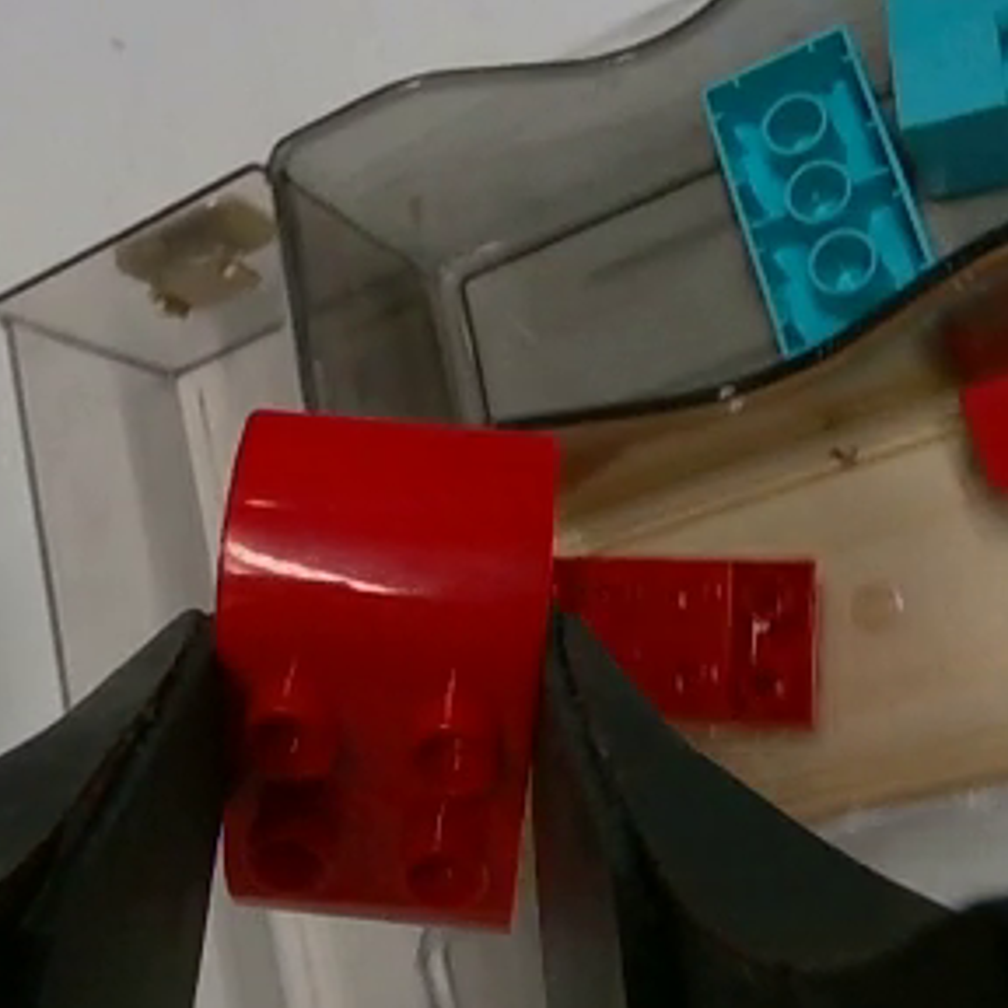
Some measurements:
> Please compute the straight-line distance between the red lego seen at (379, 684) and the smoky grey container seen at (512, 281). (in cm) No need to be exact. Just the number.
21
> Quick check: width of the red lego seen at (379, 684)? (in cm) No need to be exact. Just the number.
3
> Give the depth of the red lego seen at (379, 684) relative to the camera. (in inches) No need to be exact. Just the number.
5
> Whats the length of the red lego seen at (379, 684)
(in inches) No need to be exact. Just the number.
2
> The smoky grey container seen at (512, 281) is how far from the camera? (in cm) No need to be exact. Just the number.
32
